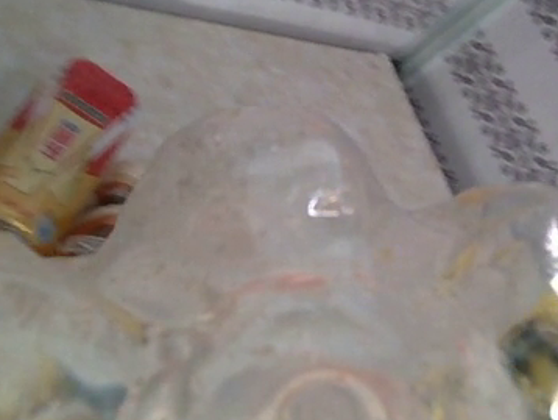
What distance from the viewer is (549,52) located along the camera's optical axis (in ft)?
2.379

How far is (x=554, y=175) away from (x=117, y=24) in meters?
0.532

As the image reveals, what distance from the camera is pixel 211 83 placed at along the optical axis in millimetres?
587

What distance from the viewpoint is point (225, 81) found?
60.0 cm

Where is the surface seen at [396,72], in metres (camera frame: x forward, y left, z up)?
(0.861, -0.169, 0.197)

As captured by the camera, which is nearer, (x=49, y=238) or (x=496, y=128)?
(x=49, y=238)

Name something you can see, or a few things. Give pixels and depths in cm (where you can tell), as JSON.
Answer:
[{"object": "amber bottle", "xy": [47, 164], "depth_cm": 37.4}, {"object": "held bottle", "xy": [312, 392]}]

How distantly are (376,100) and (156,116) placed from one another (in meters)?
0.321

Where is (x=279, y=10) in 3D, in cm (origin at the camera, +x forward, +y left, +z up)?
(67.8, -0.1, 22.5)

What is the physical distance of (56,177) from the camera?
376 mm

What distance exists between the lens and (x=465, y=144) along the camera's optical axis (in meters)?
0.824

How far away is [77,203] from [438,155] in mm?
560

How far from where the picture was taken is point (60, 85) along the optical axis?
404 mm

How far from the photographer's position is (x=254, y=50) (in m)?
0.650

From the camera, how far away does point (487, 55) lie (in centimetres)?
78.9

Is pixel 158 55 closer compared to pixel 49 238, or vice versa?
pixel 49 238

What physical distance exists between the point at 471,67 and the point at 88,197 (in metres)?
0.586

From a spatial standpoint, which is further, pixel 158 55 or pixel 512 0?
pixel 512 0
